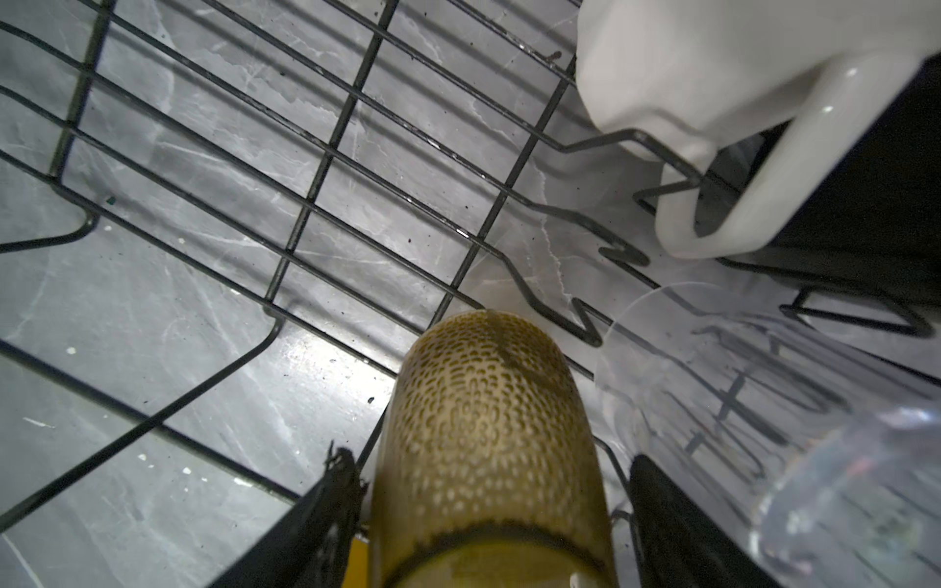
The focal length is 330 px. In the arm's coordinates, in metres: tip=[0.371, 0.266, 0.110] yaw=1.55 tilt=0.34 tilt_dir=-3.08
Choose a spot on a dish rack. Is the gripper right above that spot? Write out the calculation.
Dish rack: pixel (109, 23)
Spot straight below the gripper: (493, 355)
Error right in the picture ≈ -0.186 m
Error up in the picture ≈ 0.158 m
Picture right, in the arm's axes = (cos(yaw), sin(yaw)) = (cos(1.55), sin(1.55)) = (0.021, 1.000)
Picture up, in the arm's axes = (-sin(yaw), cos(yaw)) = (-1.000, 0.021)
Move = error right * picture right + error up * picture up = -0.186 * (0.021, 1.000) + 0.158 * (-1.000, 0.021) = (-0.162, -0.183) m
Target = tip + move = (0.371, 0.266) + (-0.162, -0.183) = (0.209, 0.083) m
Length of the move = sqrt((-0.162)^2 + (-0.183)^2) = 0.244 m
Lined up (within 0.02 m)? 0.244 >= 0.02, so no
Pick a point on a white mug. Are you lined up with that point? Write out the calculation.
White mug: pixel (697, 72)
Spot straight below the gripper: (493, 355)
Error right in the picture ≈ 0.053 m
Error up in the picture ≈ 0.101 m
Picture right, in the arm's axes = (cos(yaw), sin(yaw)) = (cos(1.55), sin(1.55)) = (0.021, 1.000)
Picture up, in the arm's axes = (-sin(yaw), cos(yaw)) = (-1.000, 0.021)
Move = error right * picture right + error up * picture up = 0.053 * (0.021, 1.000) + 0.101 * (-1.000, 0.021) = (-0.100, 0.055) m
Target = tip + move = (0.371, 0.266) + (-0.100, 0.055) = (0.271, 0.321) m
Length of the move = sqrt((-0.100)^2 + 0.055^2) = 0.114 m
Lined up (within 0.02 m)? 0.114 >= 0.02, so no
